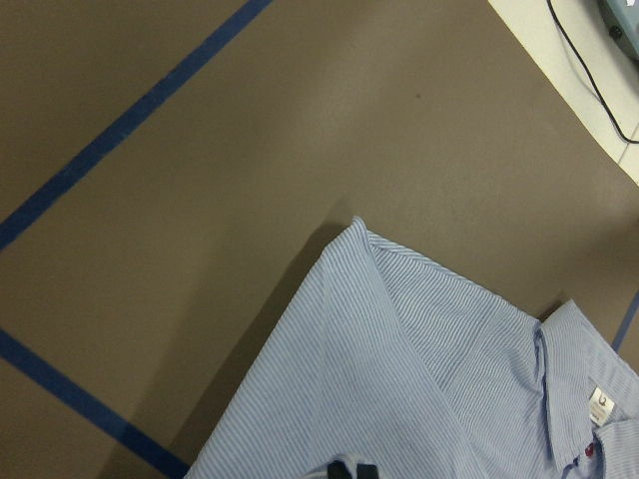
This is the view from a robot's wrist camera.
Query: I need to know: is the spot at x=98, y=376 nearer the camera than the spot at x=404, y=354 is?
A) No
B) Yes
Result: B
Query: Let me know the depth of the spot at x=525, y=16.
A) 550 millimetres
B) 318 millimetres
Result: A
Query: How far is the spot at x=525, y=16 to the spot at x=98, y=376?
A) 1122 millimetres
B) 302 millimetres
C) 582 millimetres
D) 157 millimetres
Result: C
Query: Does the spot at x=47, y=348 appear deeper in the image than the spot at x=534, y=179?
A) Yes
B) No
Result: B
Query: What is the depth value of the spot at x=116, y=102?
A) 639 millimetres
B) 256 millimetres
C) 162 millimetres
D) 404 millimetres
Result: B
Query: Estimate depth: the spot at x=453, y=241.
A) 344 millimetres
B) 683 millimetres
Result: A
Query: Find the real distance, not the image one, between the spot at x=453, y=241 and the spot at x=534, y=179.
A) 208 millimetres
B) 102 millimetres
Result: B
